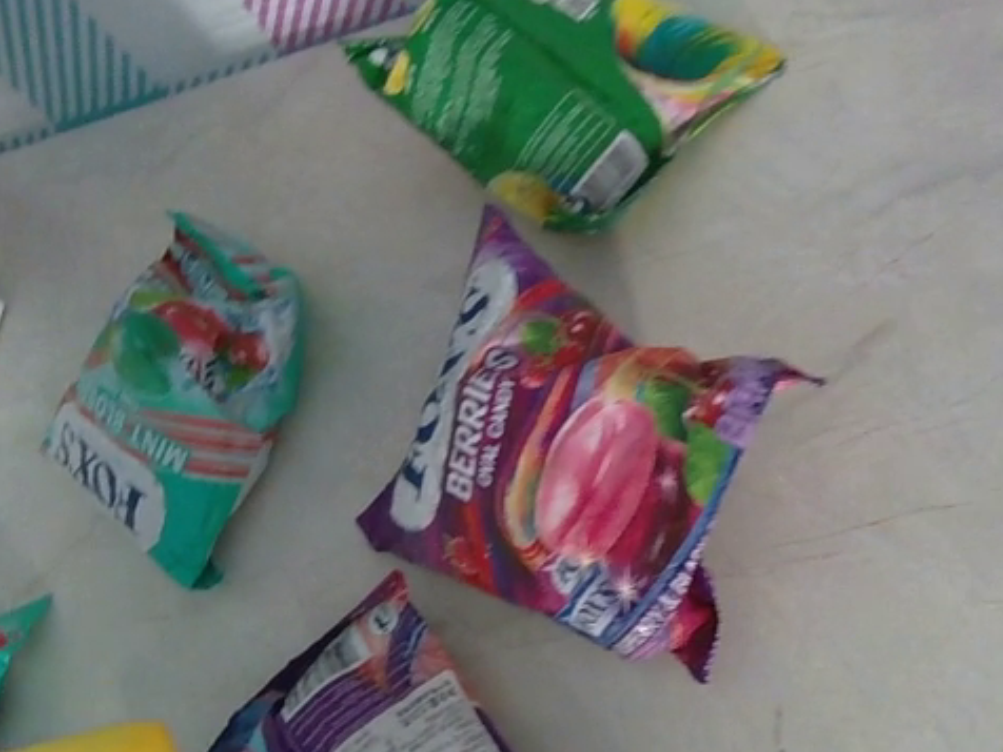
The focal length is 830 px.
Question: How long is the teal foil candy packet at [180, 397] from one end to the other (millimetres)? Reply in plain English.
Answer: I'd put the teal foil candy packet at [180, 397] at 137 mm.

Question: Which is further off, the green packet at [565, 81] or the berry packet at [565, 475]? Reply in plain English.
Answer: Probably the green packet.

